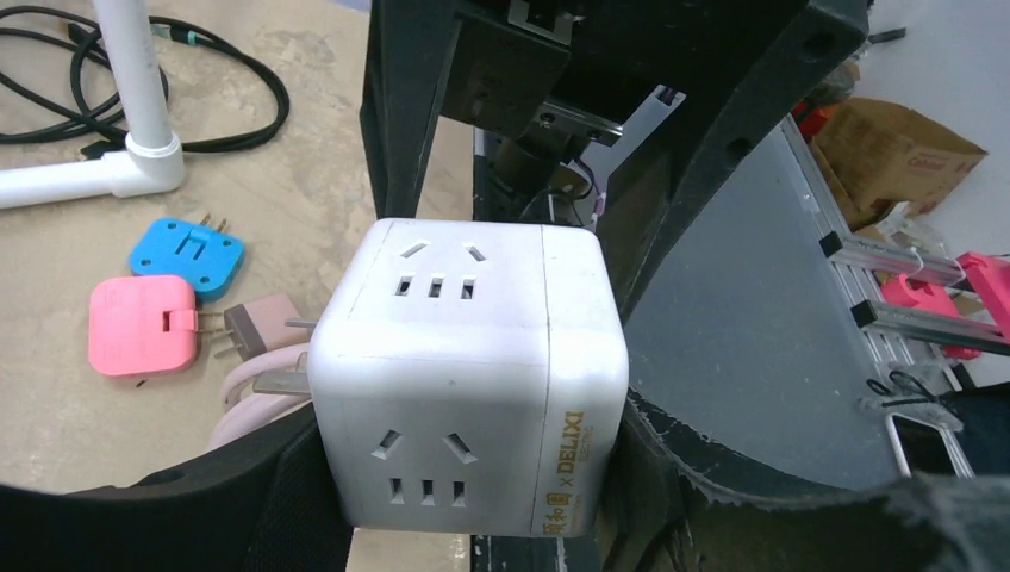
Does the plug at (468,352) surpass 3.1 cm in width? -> yes
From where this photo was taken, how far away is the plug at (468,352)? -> 8.8 cm
